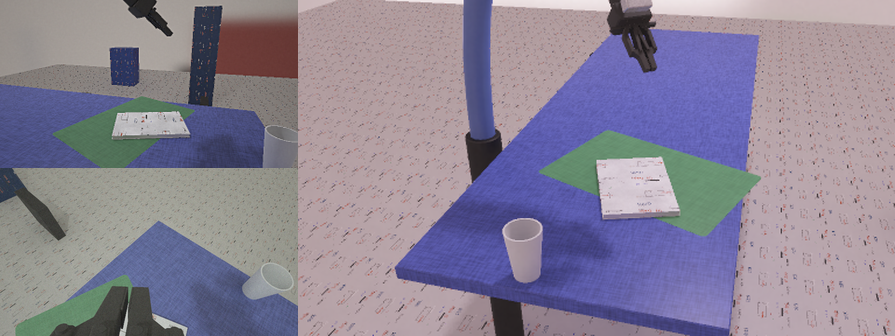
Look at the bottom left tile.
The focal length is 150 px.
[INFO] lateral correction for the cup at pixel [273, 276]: 31.0 cm right
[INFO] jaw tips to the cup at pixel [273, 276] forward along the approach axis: 24.3 cm
